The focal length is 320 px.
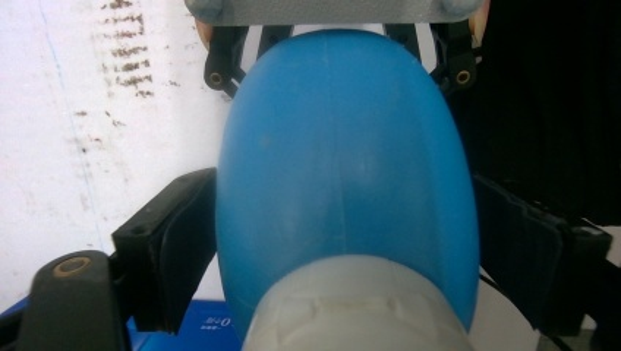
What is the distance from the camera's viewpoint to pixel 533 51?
34.1 cm

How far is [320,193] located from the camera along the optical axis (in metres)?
0.067

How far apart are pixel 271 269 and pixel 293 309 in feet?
0.046

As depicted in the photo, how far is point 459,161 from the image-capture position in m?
0.071

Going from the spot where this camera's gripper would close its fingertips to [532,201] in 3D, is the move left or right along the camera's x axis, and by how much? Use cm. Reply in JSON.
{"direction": "right", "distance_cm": 4.5}

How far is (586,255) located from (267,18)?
0.088 m

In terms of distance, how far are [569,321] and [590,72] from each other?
0.350m

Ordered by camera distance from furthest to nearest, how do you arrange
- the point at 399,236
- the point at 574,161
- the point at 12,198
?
1. the point at 574,161
2. the point at 12,198
3. the point at 399,236

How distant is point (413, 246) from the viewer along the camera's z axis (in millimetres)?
66

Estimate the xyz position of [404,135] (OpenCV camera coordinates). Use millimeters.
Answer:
(20, -9, 67)

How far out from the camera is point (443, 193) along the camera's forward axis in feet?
0.225

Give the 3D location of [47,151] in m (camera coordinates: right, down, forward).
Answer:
(-0.230, -0.021, 0.275)

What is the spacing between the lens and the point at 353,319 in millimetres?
51

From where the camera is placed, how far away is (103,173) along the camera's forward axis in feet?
0.914

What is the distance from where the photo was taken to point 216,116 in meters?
0.259

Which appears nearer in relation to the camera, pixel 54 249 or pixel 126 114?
pixel 126 114

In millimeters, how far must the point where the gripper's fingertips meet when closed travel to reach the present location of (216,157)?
182

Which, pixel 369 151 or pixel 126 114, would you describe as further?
pixel 126 114

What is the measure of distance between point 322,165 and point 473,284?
4.4cm

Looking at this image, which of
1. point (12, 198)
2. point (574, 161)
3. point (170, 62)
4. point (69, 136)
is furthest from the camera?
point (574, 161)

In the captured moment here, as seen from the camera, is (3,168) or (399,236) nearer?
(399,236)

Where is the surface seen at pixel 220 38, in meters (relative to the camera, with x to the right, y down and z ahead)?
(-0.034, -0.052, 0.119)

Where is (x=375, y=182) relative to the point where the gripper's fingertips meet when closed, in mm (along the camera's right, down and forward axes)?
(4, -6, -46)

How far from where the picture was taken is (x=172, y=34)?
242 millimetres

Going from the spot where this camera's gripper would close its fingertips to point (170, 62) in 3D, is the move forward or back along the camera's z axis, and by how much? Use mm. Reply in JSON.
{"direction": "forward", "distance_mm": 135}

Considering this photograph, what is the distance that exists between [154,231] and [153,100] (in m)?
0.224

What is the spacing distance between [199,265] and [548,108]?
38.9 centimetres
